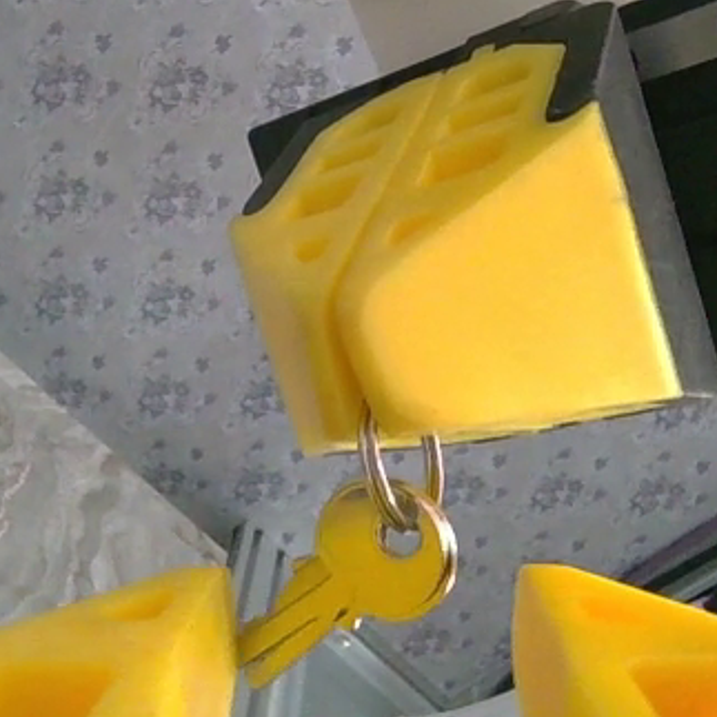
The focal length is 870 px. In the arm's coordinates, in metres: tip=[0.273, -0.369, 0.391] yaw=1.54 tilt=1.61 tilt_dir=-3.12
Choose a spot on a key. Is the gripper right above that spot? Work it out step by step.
Key: pixel (354, 578)
Spot straight below the gripper: (373, 613)
Error right in the picture ≈ -0.003 m
Error up in the picture ≈ 0.002 m
Picture right, in the arm's axes = (cos(yaw), sin(yaw)) = (cos(1.54), sin(1.54)) = (0.031, 1.000)
Picture up, in the arm's axes = (-sin(yaw), cos(yaw)) = (-1.000, 0.031)
Move = error right * picture right + error up * picture up = -0.003 * (0.031, 1.000) + 0.002 * (-1.000, 0.031) = (-0.002, -0.003) m
Goal = tip + move = (0.273, -0.369) + (-0.002, -0.003) = (0.271, -0.372) m
Length of the move = sqrt((-0.002)^2 + (-0.003)^2) = 0.004 m
Lined up (within 0.02 m)? 0.004 < 0.02, so yes
